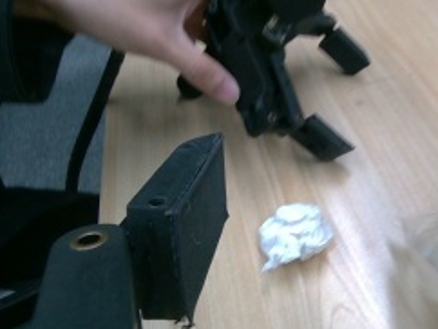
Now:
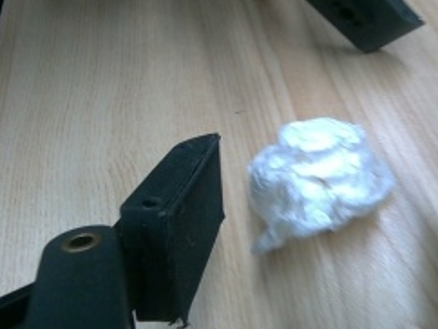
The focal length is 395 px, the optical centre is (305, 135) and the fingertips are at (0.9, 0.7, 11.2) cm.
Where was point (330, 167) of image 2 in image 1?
[300, 228]
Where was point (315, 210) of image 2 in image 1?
[293, 249]
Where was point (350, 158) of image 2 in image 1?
[311, 223]
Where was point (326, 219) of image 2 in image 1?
[298, 253]
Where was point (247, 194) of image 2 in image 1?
[258, 244]
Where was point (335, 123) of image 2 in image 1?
[304, 206]
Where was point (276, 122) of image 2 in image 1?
[273, 203]
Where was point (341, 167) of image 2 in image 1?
[306, 228]
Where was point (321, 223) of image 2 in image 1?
[296, 255]
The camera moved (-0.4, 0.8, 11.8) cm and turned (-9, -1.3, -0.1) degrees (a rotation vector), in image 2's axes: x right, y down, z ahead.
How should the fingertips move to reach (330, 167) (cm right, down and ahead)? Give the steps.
In image 1: (300, 228)
Lens distortion: small, but the point shifts too little to triangulate reliably
Depth ≈ 11.2 cm
Right of the camera = (x - centre x) × depth / focal length = (330 - 305) × 11.2 / 395 = 0.7 cm
Down from the camera = (y - centre y) × depth / focal length = (167 - 135) × 11.2 / 395 = 0.9 cm
Offset = (right, down, depth) - fingertips = (0.7, 0.9, 11.2) - (0.9, 0.7, 11.2) = (-0.2, 0.2, 0.0) cm
Is that point where the fingertips would close? yes
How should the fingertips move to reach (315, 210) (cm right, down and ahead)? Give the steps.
In image 1: (293, 249)
Lens distortion: small
Corrected for the turn = (293, 249) rotated by (9, 1.3, 0.1) degrees = (302, 184)
Disparity in y = 184 - 210 = -26 px
Pixels from centre = 184 - 135 = 49 px
Depth = (focal length × move down - pixels from centre × move ahead) / disparity = (395 × 0.8 - 49 × 11.8) / (-26) = (316 - 578.2) / (-26) = -262.2 / (-26) = 10.1 cm
Right of the camera = (x - centre x) × depth / focal length = (315 - 305) × 10.1 / 395 = 0.3 cm
Down from the camera = (y - centre y) × depth / focal length = (210 - 135) × 10.1 / 395 = 1.9 cm
Offset = (right, down, depth) - fingertips = (0.3, 1.9, 10.1) - (0.9, 0.7, 11.2) = (-0.6, 1.2, -1.1) cm
Is that point where the fingertips would close? yes
